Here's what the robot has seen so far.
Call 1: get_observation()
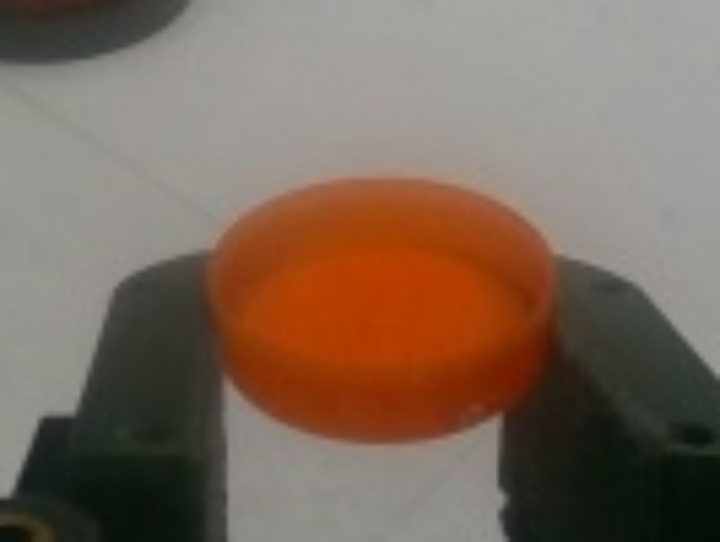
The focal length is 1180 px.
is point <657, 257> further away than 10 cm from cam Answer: yes
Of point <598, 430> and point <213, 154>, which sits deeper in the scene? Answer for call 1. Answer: point <213, 154>
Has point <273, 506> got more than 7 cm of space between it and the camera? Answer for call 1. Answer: yes
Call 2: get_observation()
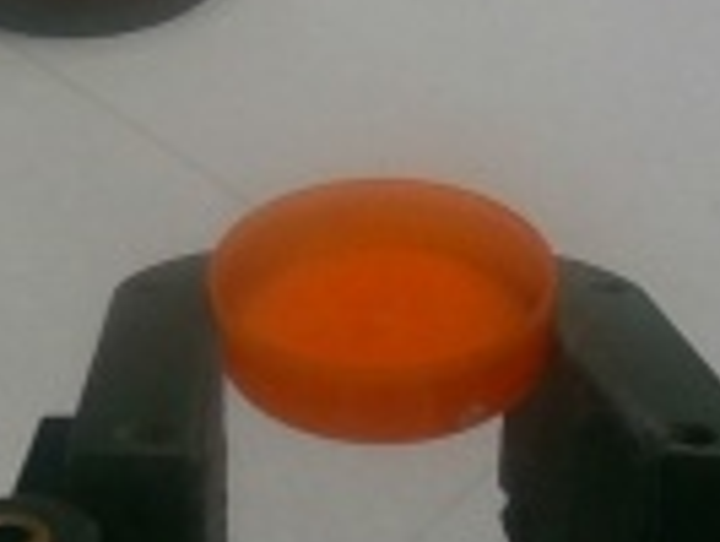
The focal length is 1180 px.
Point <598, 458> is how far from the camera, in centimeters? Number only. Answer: 8.0
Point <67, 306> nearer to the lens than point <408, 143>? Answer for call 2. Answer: yes
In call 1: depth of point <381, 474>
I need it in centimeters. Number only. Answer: 17.8
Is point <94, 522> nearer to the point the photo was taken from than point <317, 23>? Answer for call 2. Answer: yes
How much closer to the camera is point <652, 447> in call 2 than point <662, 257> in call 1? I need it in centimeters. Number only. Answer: 14.5
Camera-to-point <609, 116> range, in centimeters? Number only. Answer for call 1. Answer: 24.6
